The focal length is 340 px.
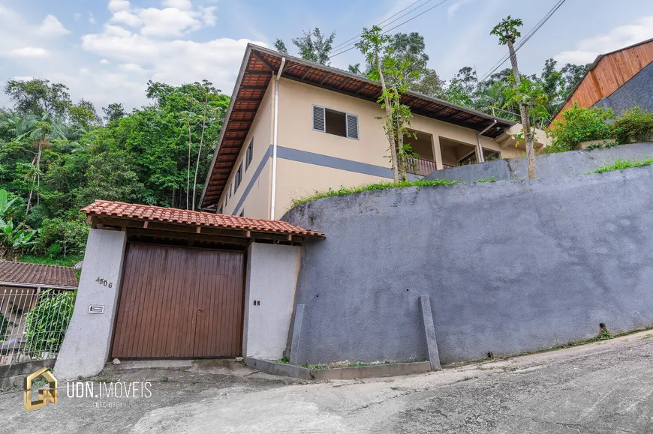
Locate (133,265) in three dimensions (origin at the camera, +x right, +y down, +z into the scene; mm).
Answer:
(-4247, 1072, 7527)

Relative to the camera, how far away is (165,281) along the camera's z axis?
770 cm

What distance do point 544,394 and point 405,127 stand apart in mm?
9783

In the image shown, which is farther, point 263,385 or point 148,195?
point 148,195

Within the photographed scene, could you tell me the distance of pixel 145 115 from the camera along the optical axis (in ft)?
80.4

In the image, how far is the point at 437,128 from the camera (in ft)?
46.6

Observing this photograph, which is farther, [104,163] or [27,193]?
[27,193]

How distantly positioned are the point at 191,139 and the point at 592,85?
23.4 metres

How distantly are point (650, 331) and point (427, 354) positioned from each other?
13.1 feet

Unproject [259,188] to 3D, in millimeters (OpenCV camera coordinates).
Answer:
(-2275, -966, 11602)

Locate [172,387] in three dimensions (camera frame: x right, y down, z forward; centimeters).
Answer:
(-258, 286, 573)

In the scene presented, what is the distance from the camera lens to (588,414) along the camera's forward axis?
3.53 m

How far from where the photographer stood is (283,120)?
10938mm

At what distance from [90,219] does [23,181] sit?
24664 millimetres

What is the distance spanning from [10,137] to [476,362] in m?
40.5

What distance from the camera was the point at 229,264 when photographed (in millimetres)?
8398

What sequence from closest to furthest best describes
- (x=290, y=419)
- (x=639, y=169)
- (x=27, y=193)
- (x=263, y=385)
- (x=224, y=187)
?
(x=290, y=419) < (x=263, y=385) < (x=639, y=169) < (x=224, y=187) < (x=27, y=193)

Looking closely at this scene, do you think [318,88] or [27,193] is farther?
[27,193]

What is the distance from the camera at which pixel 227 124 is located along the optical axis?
44.5 feet

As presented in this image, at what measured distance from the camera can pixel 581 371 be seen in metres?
4.72

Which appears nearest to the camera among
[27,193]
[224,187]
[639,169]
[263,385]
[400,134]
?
[263,385]

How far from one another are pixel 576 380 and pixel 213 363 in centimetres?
643

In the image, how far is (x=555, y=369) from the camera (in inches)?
198
